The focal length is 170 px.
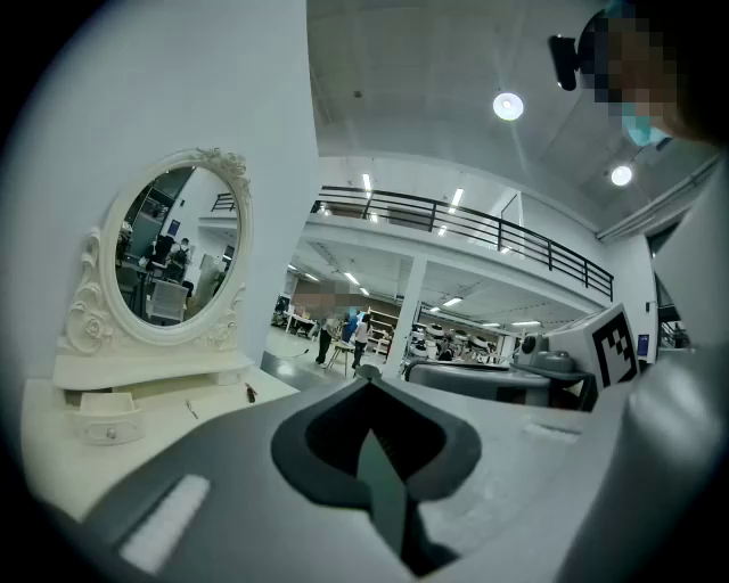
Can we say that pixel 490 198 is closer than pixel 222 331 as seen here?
No

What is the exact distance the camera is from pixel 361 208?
10.303 ft

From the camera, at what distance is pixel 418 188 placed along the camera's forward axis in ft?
13.328

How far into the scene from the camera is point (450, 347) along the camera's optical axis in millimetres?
2426

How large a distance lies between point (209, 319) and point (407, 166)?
15.721 ft

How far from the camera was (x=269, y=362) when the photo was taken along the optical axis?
2.563 m

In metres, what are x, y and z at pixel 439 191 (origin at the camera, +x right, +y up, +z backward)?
(1.938, 2.685, -3.941)

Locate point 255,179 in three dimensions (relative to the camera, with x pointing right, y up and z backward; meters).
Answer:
(-0.445, 0.466, -0.554)

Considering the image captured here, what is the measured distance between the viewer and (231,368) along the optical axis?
1.781 feet

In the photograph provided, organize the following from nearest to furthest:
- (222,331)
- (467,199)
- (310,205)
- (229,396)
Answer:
(229,396) < (222,331) < (310,205) < (467,199)

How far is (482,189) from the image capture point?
11.171ft

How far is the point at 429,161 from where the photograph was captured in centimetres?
298.2

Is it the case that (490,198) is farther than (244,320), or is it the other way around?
(490,198)

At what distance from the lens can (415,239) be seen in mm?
2638

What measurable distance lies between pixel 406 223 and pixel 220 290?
3010mm

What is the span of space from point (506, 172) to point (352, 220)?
3190 mm

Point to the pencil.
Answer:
(189, 407)

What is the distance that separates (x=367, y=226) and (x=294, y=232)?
201.9 centimetres

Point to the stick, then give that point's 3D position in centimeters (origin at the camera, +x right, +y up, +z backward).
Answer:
[251, 394], at (-44.7, -39.6, -54.5)
